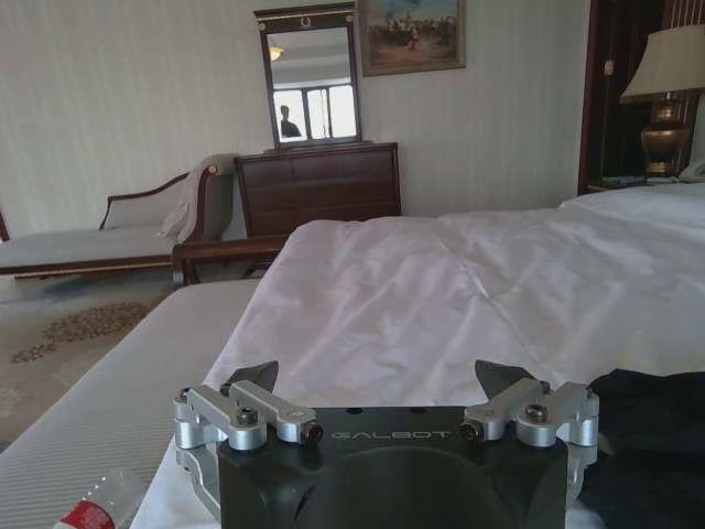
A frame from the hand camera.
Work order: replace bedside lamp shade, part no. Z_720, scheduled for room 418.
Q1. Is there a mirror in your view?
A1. Yes, there is.

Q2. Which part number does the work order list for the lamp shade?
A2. The work order lists part number Z_720.

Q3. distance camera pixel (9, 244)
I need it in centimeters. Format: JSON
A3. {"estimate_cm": 316}

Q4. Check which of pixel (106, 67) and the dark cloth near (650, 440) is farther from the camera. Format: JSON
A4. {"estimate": "pixel (106, 67)"}

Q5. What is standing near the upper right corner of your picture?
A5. It's a table lamp with a beige shade and a brass-coloured base.

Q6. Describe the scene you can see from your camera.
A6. I'm looking across a bed with rumpled white bedding in a room with pale striped wallpaper. Against the far wall are a chaise longue and a dark wooden piece of furniture, with a mirror and a framed painting above. My gripper is at the bottom of the view, with some black fabric beside it and a clear plastic bottle in the lower left corner.

